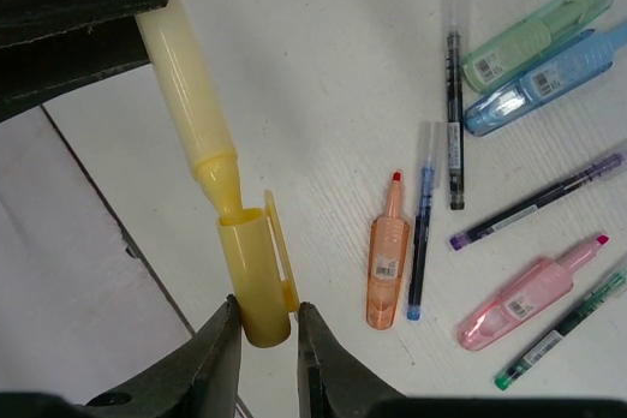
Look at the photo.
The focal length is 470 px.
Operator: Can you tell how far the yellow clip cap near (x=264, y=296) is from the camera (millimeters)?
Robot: Roughly 134 mm.
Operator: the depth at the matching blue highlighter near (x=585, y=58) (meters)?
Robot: Roughly 0.269 m from the viewpoint.
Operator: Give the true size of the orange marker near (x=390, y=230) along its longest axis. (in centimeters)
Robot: Somewhere around 11.5 cm.
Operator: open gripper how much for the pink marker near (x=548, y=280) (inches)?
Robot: Around 1.0 in across.
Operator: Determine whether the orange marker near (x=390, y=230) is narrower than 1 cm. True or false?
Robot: false
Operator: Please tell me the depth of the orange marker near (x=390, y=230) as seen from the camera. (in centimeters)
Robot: The camera is 33.0 cm from the orange marker near (x=390, y=230).
